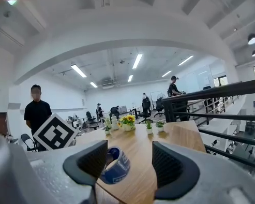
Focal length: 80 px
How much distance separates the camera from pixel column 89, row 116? 5.54 m.
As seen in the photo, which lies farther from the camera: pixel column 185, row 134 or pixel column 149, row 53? Pixel column 149, row 53.
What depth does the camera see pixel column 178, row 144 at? 0.36 m.
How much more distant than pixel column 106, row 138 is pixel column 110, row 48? 0.63 m.
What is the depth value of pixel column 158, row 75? 5.60 m.
